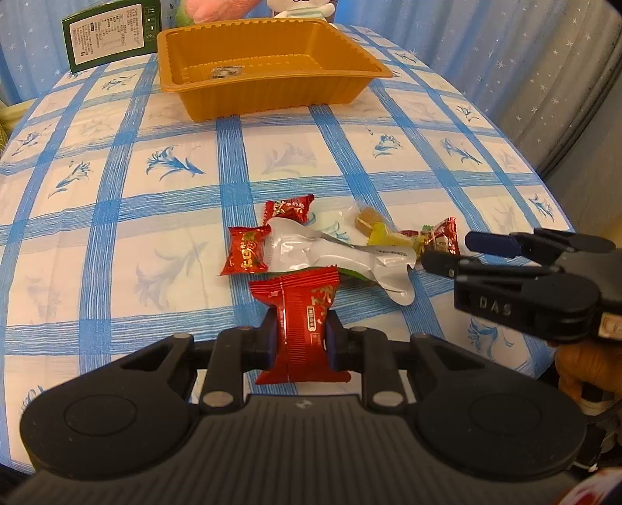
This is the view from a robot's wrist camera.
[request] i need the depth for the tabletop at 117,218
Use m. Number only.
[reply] 0.210
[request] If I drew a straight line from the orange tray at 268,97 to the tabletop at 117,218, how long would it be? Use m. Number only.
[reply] 0.204
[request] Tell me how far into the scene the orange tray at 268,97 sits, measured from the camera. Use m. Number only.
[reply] 0.294
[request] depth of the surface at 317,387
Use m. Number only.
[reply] 0.164
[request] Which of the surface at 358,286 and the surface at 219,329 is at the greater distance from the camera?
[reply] surface at 358,286
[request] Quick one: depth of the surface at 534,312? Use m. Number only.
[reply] 0.105
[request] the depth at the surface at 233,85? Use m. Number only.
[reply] 0.254
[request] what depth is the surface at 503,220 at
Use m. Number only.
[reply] 0.280
